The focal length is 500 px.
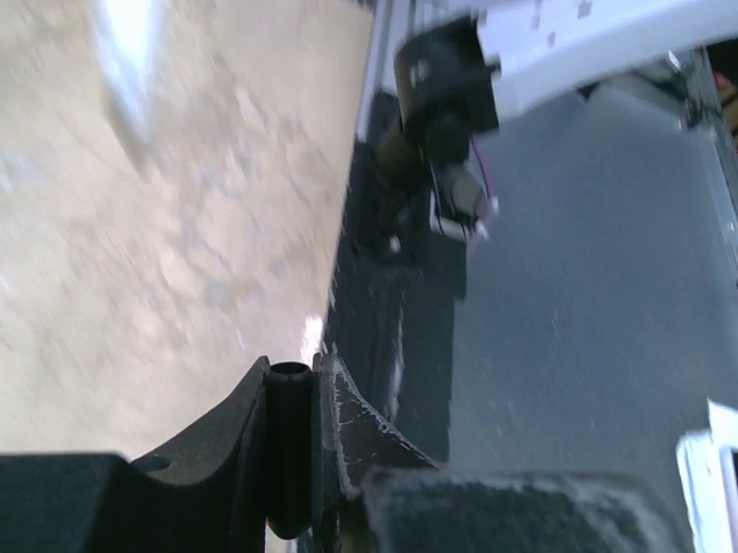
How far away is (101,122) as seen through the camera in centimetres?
38.2

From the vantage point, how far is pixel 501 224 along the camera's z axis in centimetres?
51.8

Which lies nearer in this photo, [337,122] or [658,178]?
[337,122]

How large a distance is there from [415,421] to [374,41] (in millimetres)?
415

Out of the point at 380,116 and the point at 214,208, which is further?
the point at 380,116

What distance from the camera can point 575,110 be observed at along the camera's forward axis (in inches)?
26.33

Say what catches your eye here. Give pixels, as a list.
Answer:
- short black tube-like cap [291,444]

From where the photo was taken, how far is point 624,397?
1.608ft

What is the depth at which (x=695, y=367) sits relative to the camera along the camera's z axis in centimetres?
55.3

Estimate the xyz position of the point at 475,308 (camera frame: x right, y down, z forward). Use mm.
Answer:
(95, 29, 456)

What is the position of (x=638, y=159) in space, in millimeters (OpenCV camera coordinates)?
(352, -153, 682)

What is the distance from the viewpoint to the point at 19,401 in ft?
0.93

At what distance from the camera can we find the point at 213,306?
0.36 meters

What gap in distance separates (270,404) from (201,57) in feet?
1.44

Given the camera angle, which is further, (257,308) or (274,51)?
(274,51)

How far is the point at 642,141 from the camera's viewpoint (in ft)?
2.32

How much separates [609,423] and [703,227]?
0.36 meters

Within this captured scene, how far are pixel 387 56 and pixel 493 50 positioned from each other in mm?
229
